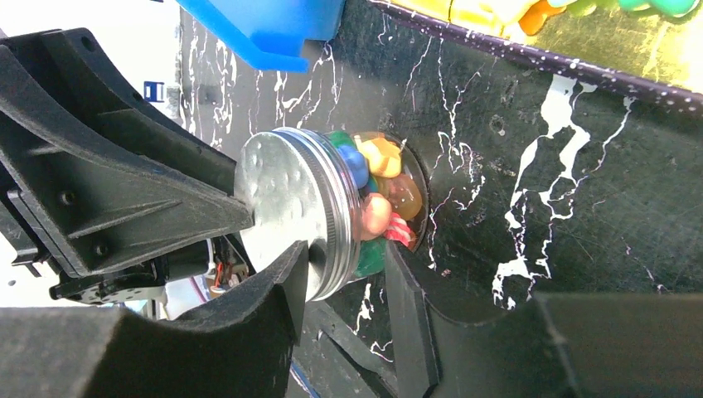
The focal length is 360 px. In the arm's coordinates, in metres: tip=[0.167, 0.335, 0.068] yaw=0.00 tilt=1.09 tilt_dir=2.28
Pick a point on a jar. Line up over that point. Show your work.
Jar: at (303, 184)
Where the gripper would land: (347, 248)
Error right in the picture: about -0.010 m
Error up in the picture: about 0.027 m
Picture right, in the arm's axes = (cos(yaw), sin(yaw)) = (cos(0.00), sin(0.00)) = (1.000, 0.000)
Picture up, in the arm's axes = (-sin(yaw), cos(yaw)) = (0.000, 1.000)
Move = error right * picture right + error up * picture up = -0.010 * (1.000, 0.000) + 0.027 * (0.000, 1.000) = (-0.010, 0.027) m
Goal = tip + move = (0.167, 0.335) + (-0.010, 0.027) = (0.157, 0.362) m
Length of the move = sqrt((-0.010)^2 + 0.027^2) = 0.029 m
Lined up already (within 0.02 m)? 0.029 >= 0.02, so no
